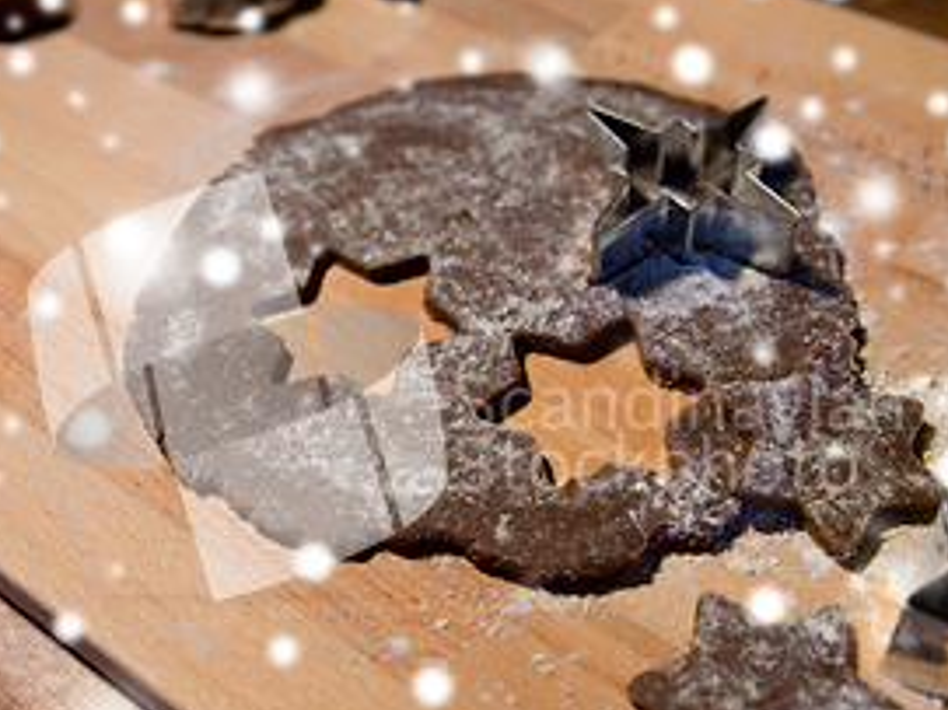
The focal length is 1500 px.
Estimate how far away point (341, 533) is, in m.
0.380
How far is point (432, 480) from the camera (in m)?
0.386
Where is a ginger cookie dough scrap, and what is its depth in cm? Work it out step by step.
Location: (501, 306)
Edge pixels: (159, 271), (865, 389)
Apparent span = sqrt((865 - 159)**2 + (389 - 271)**2) = 716 px
Physical span ~ 20.4 cm
Depth = focal length * physical span / apparent span = 1500 * 20.4 / 716 = 42.7 cm
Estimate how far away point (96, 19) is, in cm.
54.3
